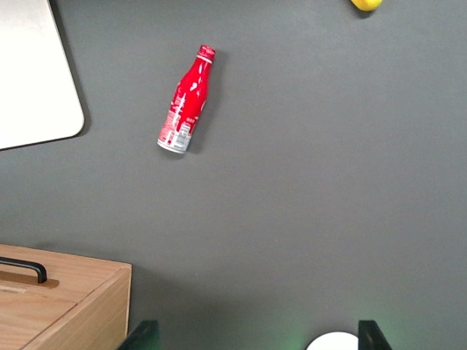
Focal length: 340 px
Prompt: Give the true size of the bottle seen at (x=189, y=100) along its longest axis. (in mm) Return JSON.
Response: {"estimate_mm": 189}

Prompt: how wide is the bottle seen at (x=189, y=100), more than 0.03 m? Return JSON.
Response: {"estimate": true}

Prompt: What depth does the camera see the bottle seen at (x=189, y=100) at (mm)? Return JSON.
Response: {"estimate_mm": 585}

